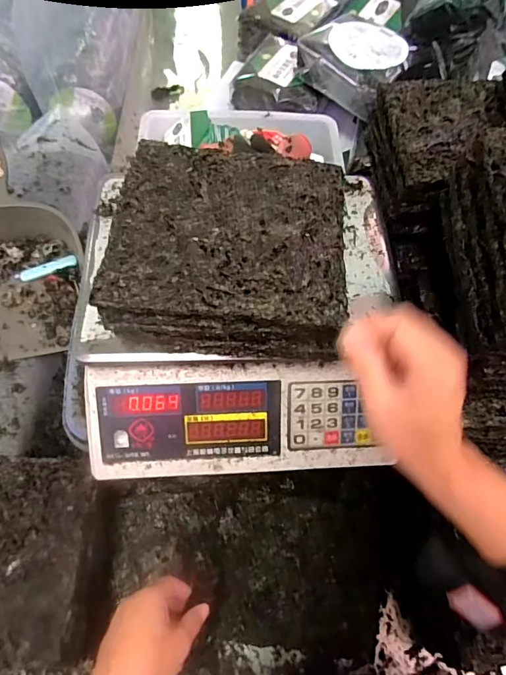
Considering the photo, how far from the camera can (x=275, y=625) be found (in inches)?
20.86

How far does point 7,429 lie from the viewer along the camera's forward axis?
56.5 cm

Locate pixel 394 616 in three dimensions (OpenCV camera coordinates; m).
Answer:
(0.186, 0.365, 0.553)

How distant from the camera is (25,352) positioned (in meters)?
0.60

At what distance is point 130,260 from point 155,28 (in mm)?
1099

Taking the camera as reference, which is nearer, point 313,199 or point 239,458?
point 313,199

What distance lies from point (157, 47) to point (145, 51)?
8.5 cm

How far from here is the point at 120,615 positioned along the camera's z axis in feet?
1.21

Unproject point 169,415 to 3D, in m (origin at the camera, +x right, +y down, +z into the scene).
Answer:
(-0.084, 0.079, 0.428)

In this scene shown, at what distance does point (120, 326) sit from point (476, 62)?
804mm

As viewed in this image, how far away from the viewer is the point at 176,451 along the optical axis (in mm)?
435

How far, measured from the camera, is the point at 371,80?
30.36 inches

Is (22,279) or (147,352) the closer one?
(147,352)

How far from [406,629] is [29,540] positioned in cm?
47.8

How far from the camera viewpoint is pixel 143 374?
0.41m

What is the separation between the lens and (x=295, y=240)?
0.36 meters

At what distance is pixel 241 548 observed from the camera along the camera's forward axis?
53.7 centimetres

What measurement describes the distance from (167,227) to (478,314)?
26.7 cm

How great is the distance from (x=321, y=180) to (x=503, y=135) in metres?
0.15

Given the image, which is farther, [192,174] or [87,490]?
[87,490]

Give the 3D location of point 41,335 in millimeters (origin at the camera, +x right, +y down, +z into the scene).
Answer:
(-306, -2, 614)

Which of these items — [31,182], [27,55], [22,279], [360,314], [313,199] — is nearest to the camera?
[313,199]

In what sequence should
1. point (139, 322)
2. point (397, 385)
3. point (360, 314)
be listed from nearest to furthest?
point (397, 385) → point (139, 322) → point (360, 314)
